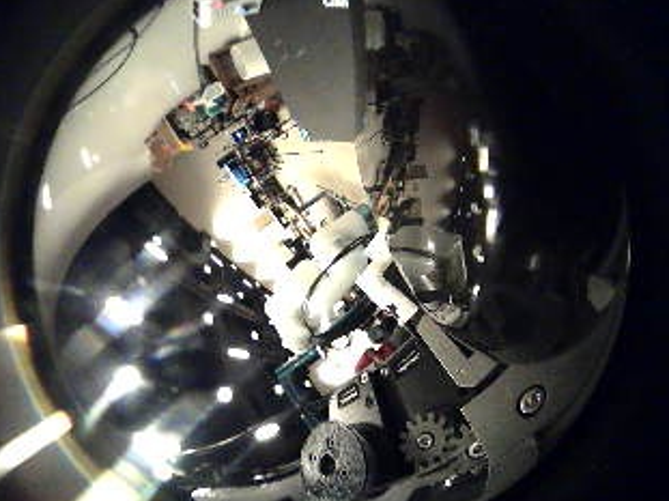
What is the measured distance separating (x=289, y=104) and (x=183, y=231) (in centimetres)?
558.2

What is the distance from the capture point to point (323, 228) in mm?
449

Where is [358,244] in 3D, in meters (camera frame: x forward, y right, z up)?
(0.402, 0.059, 0.016)

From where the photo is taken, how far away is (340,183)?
2.17 metres

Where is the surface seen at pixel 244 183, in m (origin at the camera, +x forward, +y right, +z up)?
(3.891, -2.468, 1.819)

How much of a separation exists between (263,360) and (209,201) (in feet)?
16.44

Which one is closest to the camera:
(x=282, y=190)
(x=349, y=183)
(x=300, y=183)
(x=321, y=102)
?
(x=321, y=102)

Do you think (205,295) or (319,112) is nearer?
(319,112)

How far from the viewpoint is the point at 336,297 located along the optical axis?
0.39 meters

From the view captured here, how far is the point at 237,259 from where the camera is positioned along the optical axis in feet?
18.77

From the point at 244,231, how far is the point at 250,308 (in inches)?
106.37

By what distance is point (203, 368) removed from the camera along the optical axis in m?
2.08

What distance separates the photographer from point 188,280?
10.400 ft

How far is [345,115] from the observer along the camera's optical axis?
1.087 feet

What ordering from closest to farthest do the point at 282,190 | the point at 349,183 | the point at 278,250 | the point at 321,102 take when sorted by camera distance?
the point at 321,102 < the point at 349,183 < the point at 282,190 < the point at 278,250

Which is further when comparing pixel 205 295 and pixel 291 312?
pixel 205 295

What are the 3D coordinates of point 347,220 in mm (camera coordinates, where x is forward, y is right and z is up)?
(442, 36, 83)

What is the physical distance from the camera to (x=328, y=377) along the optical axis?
4623 mm

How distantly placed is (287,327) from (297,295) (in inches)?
4.71

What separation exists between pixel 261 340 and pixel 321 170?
5.01 m

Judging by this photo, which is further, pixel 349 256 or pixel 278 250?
pixel 278 250

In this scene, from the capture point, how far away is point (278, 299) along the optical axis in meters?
0.47

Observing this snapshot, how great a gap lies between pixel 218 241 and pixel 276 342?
13.414 ft
